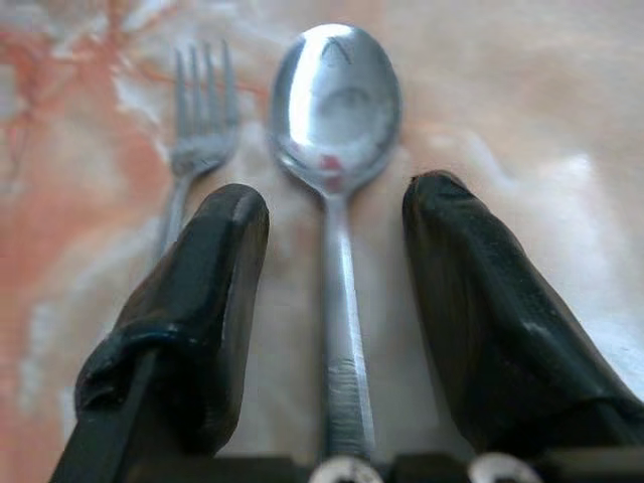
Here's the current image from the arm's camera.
how far is the surface at 454,258 from the surface at 84,24 in real life
I need it in mm. Use a full sentence.
A string stretched from the surface at 84,24 to the surface at 454,258 would measure 199 mm.
How far back from the lens is the surface at 27,392? I need it in mm. Use a full sentence.
From where the picture was taken, the surface at 27,392 is about 101 mm away.
Any idea how far the surface at 27,392 is from the surface at 42,358? I need it in mm. Use a full sentence.
In the real scene, the surface at 27,392 and the surface at 42,358 are separated by 8 mm, point to point.
